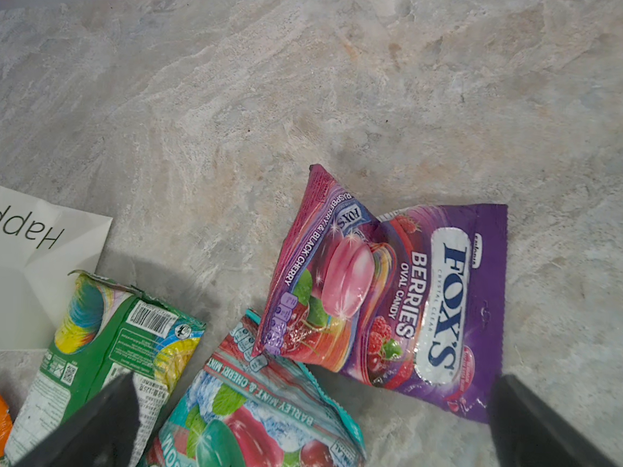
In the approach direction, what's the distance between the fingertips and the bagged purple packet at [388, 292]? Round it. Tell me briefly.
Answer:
Roughly 0.11 m.
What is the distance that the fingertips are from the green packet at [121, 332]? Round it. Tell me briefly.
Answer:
Close to 0.24 m.
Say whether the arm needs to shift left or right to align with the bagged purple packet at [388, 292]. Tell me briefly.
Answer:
Right, as far as I can tell.
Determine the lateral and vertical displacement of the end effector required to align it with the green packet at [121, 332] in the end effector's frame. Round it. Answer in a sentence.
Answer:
You'd move 0.14 m left and 0.13 m down.
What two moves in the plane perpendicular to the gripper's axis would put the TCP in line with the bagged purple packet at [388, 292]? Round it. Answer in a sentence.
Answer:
Move 0.05 m right and 0.07 m down.
